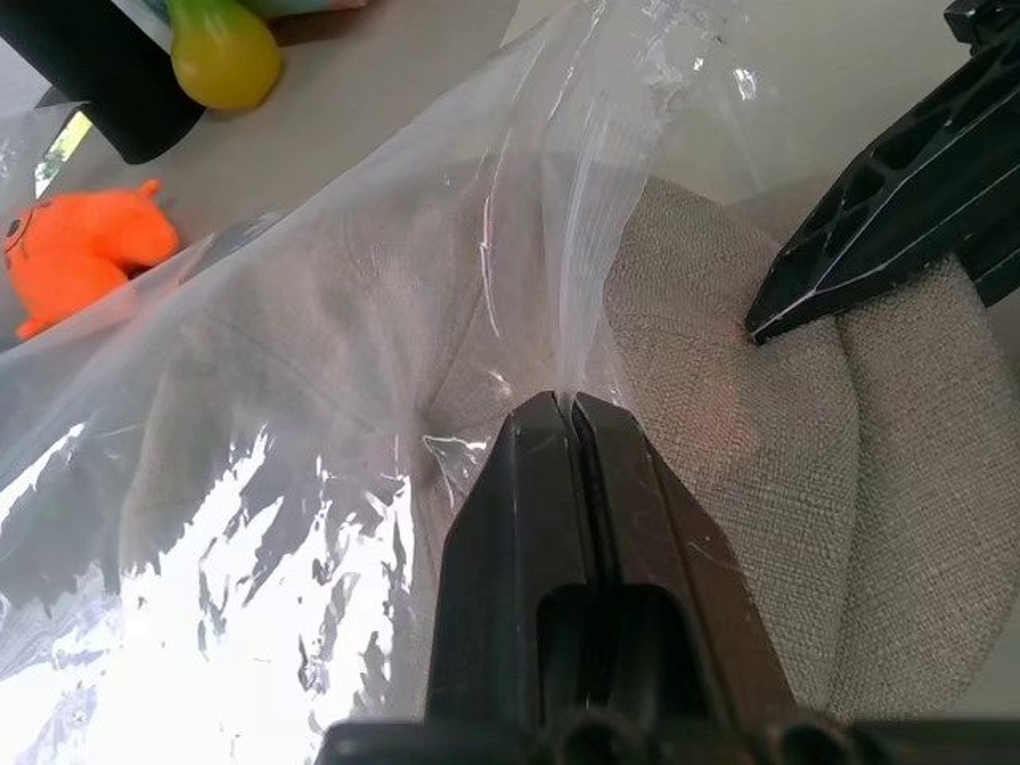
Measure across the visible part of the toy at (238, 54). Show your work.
True span ≈ 5.6 cm
Endpoints: (171, 54), (279, 54)
Span in pixels = 279 - 171 = 108 px
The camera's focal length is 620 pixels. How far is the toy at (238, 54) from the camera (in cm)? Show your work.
Distance from the camera = focal length · true span / span in pixels = 620 · 5.6 / 108 = 32.1 cm
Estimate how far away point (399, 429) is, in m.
0.130
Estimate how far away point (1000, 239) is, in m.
0.122
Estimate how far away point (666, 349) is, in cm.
13.3
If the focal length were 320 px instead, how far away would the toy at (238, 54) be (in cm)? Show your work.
Distance from the camera = focal length · true span / span in pixels = 320 · 5.6 / 108 = 16.6 cm
